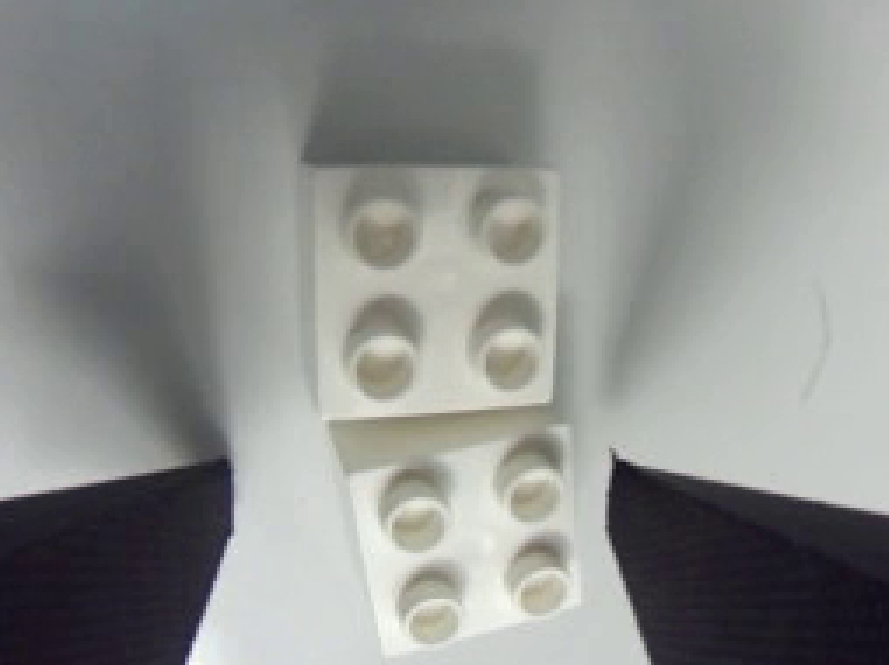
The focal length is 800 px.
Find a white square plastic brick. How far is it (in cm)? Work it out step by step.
Pixel: (435, 232)
Endpoints: (434, 169), (434, 411)
Span in the image = 411 - 169 = 242 px
Real span ≈ 3.0 cm
Depth = focal length · real span / span in the image = 800 · 3.0 / 242 = 9.9 cm
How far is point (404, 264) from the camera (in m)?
0.09
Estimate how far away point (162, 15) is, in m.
0.10
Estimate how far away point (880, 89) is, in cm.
13.3
